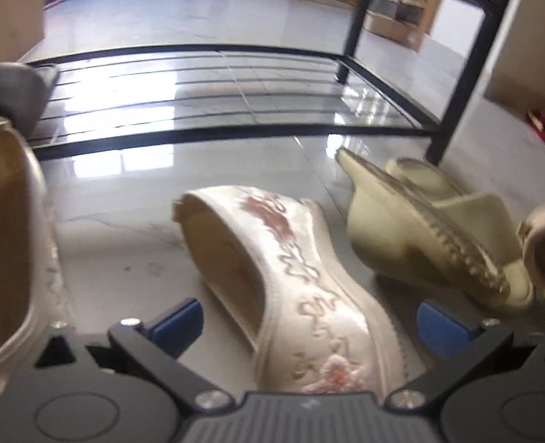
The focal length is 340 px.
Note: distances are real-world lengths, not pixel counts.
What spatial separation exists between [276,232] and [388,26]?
1.38 m

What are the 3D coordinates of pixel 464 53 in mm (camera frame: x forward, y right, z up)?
(915, 653, 597)

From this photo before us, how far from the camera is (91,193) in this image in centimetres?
30.2

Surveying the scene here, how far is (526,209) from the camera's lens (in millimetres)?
420

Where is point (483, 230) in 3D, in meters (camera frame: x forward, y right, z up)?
(0.275, 0.203, -0.008)

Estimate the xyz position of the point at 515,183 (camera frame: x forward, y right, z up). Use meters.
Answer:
(0.474, 0.427, 0.069)

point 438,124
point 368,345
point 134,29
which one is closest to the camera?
point 368,345

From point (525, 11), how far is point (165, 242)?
3.887ft

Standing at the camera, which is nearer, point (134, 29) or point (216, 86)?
point (216, 86)

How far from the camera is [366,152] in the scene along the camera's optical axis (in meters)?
0.43

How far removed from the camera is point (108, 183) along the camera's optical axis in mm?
315

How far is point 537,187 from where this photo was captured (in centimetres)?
49.2

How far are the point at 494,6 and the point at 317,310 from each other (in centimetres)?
40.9

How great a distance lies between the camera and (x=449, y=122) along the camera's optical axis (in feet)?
1.30

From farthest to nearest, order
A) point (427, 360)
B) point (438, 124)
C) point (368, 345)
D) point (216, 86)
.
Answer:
point (216, 86)
point (438, 124)
point (427, 360)
point (368, 345)

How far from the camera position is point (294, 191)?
34.9 cm

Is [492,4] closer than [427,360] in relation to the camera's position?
No

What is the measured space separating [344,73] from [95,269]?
1.915ft

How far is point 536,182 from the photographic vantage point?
19.94 inches

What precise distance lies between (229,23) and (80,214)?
912 mm

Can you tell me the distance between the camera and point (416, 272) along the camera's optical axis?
0.704ft

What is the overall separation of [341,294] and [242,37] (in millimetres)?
851
